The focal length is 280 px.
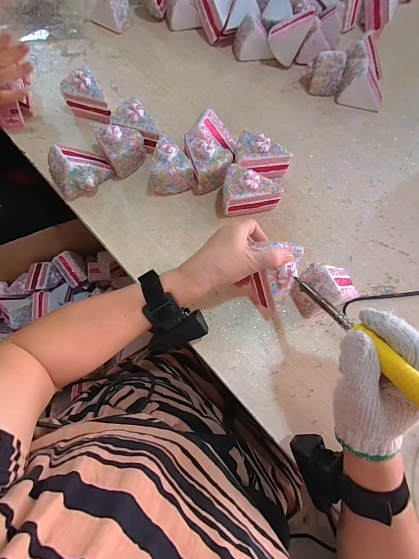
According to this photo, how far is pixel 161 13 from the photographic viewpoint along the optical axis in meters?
0.603

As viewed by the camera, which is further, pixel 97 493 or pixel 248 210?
pixel 248 210

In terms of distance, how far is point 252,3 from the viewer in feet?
1.830

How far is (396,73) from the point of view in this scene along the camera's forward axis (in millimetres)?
581

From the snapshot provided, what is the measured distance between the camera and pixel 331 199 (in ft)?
1.533

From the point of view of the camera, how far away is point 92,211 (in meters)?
0.443

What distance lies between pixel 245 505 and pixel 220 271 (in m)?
0.221

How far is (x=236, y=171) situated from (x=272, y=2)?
42.3 centimetres

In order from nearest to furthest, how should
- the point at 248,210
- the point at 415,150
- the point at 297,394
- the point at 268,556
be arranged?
1. the point at 268,556
2. the point at 297,394
3. the point at 248,210
4. the point at 415,150

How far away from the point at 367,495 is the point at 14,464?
28.8 centimetres

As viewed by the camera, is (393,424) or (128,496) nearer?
(128,496)

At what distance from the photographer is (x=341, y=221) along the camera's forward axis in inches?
17.89

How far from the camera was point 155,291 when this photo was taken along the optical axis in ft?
0.992

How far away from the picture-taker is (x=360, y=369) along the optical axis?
223 mm

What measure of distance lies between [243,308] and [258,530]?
234mm

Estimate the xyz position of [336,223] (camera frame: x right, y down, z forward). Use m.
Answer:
(0.205, -0.090, 0.452)

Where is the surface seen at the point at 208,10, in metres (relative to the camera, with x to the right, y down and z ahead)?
(-0.002, -0.540, 0.559)

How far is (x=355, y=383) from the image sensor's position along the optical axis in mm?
227

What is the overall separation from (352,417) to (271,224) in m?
0.294

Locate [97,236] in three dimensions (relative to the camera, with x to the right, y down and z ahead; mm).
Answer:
(-170, -66, 424)

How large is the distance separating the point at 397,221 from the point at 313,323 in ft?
0.769

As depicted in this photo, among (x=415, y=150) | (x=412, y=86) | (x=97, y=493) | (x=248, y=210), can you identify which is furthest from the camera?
(x=412, y=86)

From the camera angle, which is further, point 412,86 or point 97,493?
point 412,86
